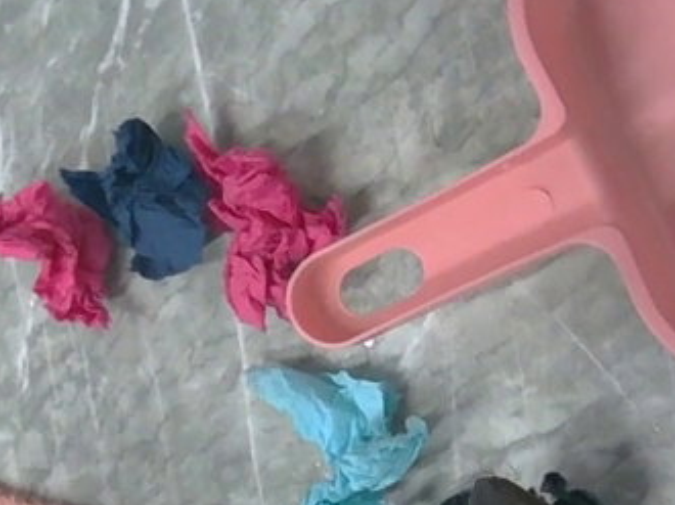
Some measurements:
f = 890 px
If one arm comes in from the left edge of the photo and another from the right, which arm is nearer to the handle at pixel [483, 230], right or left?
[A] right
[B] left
A
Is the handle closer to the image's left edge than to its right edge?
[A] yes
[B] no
B
